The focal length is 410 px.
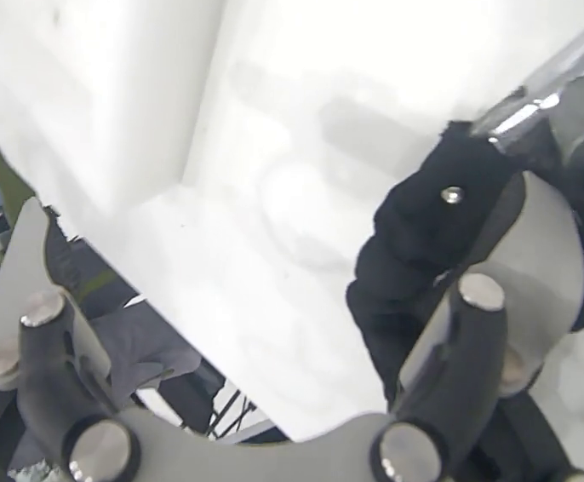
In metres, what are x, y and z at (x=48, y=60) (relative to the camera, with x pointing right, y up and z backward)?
(-0.163, 0.119, -0.245)

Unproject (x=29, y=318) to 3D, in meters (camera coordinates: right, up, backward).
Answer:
(-0.056, -0.017, -0.085)

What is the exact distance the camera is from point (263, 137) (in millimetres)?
182

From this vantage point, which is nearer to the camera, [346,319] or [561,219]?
[561,219]

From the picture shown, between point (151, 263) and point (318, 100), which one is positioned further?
point (151, 263)

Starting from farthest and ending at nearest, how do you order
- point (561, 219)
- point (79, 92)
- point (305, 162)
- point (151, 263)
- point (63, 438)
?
point (151, 263)
point (79, 92)
point (305, 162)
point (561, 219)
point (63, 438)

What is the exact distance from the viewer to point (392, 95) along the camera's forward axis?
5.28 inches

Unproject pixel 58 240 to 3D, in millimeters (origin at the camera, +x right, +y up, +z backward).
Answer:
(-64, 0, -107)

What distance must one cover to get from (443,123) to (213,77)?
0.11m

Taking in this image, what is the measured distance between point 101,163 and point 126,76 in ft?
0.18

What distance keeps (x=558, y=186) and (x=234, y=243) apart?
168mm

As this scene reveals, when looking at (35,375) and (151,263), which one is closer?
(35,375)

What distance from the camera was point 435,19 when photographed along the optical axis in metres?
0.11

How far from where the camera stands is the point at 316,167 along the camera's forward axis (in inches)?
6.71

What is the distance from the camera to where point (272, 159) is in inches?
7.28

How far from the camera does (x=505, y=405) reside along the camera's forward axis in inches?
3.55

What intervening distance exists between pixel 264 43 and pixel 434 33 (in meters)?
0.07

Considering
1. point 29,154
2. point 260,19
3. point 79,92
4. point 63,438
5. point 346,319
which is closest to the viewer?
point 63,438

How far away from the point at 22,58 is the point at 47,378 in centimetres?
25.8

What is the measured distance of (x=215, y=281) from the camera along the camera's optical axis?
271mm

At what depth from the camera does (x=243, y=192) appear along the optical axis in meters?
0.21

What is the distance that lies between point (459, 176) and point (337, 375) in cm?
15.1

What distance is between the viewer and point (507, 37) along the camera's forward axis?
106 mm
